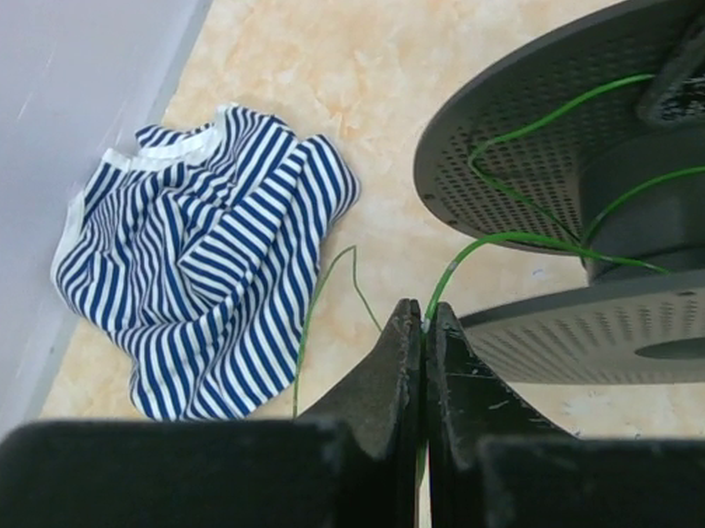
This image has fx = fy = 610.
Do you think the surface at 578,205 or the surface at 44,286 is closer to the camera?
The surface at 578,205
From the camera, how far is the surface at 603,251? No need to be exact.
0.18 meters
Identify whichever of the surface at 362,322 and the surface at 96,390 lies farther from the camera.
The surface at 96,390
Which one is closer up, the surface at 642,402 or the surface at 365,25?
The surface at 642,402
